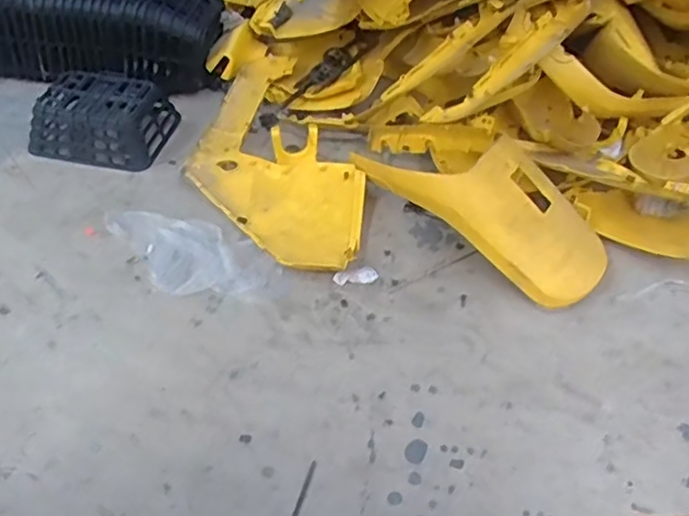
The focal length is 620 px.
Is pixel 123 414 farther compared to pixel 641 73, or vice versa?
pixel 641 73

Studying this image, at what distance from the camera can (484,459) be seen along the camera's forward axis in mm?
969

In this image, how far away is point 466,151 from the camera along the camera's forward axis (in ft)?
4.64

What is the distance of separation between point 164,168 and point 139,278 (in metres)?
0.35

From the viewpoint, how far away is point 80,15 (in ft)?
5.25

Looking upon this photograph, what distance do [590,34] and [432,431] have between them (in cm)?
111.2

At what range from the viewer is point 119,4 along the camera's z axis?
156.8cm

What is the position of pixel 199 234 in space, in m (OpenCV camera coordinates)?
(-0.306, -0.049, 1.303)

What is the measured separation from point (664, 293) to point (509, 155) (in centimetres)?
42.1

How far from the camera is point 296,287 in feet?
3.97

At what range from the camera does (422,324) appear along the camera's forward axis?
3.845 feet

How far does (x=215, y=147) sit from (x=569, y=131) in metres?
0.87

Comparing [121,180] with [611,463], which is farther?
[121,180]

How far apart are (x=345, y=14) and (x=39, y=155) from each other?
2.812 feet

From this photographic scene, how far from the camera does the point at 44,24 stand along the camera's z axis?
5.332 ft

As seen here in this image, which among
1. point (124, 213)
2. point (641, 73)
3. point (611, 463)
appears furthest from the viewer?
point (641, 73)

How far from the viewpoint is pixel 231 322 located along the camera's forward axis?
114.3 centimetres

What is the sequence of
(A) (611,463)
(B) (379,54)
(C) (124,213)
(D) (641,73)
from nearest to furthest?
(A) (611,463)
(C) (124,213)
(D) (641,73)
(B) (379,54)

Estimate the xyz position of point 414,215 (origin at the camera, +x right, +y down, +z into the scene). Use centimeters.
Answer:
(15.6, -9.4, 136.9)

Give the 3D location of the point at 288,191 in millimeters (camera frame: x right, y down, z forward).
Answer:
(-129, -154, 1419)

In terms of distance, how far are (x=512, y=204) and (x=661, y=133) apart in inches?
18.75

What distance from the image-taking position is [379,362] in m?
1.10
